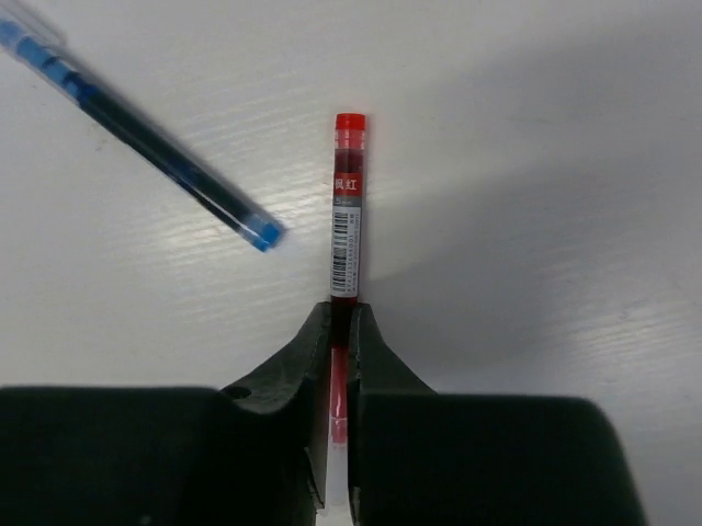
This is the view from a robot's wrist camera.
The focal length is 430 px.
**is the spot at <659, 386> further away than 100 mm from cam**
Yes

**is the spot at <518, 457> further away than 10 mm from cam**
Yes

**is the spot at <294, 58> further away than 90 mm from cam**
Yes

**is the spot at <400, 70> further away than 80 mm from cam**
Yes

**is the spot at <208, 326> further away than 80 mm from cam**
Yes

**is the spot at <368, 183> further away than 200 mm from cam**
No

